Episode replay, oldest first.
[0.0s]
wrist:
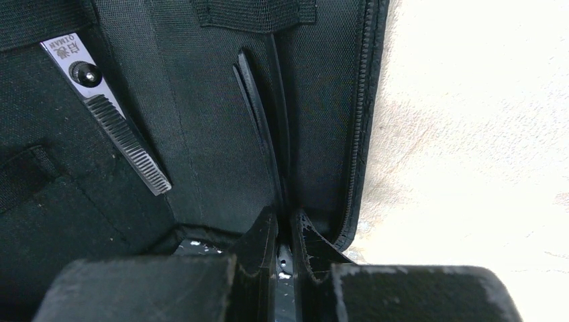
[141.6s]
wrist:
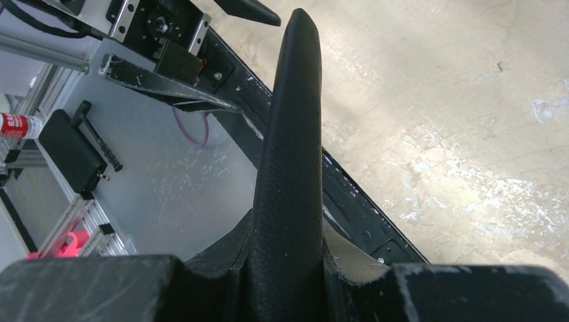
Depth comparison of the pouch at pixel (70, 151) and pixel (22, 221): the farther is pixel (22, 221).
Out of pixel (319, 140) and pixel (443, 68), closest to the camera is pixel (319, 140).
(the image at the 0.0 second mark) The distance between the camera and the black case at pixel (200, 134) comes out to one hundred forty-one millimetres.
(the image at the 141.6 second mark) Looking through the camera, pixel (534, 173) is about three hundred seventy-nine millimetres away.
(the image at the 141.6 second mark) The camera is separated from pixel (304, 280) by eighty-one millimetres.
